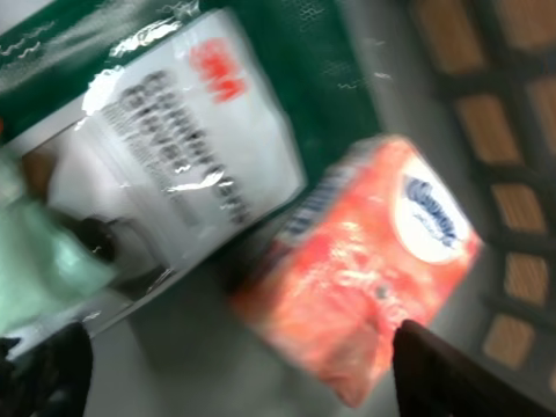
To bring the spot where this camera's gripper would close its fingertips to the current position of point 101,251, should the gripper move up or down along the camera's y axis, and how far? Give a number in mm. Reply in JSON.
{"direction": "up", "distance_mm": 23}

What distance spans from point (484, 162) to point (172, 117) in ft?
0.357

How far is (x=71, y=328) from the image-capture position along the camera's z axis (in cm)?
8.3

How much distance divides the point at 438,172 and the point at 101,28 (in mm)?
124

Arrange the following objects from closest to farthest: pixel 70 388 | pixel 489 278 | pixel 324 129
pixel 70 388
pixel 324 129
pixel 489 278

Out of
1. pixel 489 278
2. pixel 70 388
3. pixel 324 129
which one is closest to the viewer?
pixel 70 388

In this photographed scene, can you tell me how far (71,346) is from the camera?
8.0 centimetres

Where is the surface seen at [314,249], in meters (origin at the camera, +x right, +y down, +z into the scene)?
(0.010, 0.012, 0.110)

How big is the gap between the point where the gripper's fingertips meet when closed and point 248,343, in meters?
0.040

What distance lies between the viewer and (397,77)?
0.134m

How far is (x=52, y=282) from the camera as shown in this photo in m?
0.083

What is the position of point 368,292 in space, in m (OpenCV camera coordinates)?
(0.027, 0.025, 0.114)

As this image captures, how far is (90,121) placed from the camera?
95 millimetres

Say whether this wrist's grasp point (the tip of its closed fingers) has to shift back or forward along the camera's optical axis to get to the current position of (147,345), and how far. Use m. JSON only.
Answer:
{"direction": "forward", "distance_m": 0.024}

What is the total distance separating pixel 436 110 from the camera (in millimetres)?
138

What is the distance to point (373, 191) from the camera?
11.6cm

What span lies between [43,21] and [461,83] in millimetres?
122

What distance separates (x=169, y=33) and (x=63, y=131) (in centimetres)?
3.8

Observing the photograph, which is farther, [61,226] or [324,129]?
[324,129]

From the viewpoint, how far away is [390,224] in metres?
0.117

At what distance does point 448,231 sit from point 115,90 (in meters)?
0.109

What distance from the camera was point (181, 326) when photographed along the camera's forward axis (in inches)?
4.83

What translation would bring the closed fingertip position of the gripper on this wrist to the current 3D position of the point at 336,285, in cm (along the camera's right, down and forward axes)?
(2.6, -1.2, 1.6)

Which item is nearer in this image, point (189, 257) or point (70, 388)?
point (70, 388)

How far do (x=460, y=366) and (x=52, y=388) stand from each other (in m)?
0.082

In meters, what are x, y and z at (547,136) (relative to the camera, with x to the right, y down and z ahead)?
(0.079, -0.021, 0.117)

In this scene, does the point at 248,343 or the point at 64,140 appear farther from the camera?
the point at 248,343
